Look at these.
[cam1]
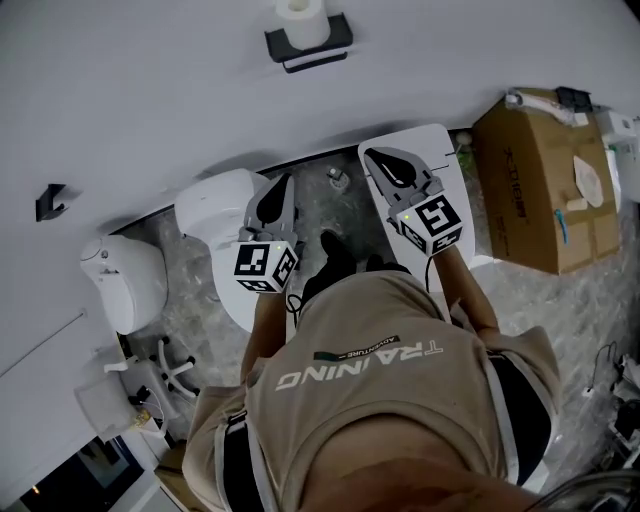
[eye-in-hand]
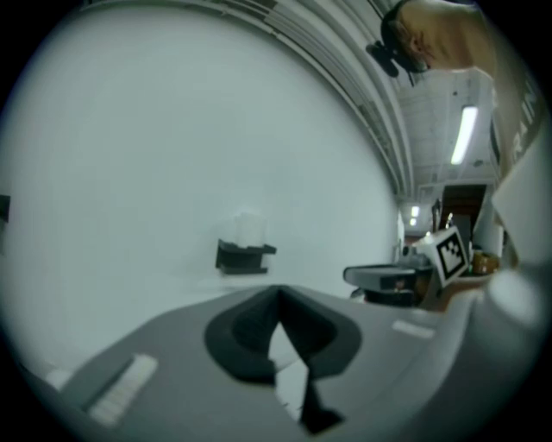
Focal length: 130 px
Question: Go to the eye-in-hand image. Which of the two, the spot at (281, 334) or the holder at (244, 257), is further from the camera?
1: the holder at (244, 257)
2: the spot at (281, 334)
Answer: 2

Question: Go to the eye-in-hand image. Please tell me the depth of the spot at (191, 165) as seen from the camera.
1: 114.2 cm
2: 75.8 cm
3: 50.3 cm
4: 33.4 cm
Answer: 4

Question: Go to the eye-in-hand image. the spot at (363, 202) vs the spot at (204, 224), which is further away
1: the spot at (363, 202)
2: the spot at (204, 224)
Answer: 1

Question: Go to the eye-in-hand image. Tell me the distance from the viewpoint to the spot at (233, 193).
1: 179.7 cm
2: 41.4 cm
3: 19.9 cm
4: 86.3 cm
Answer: 2

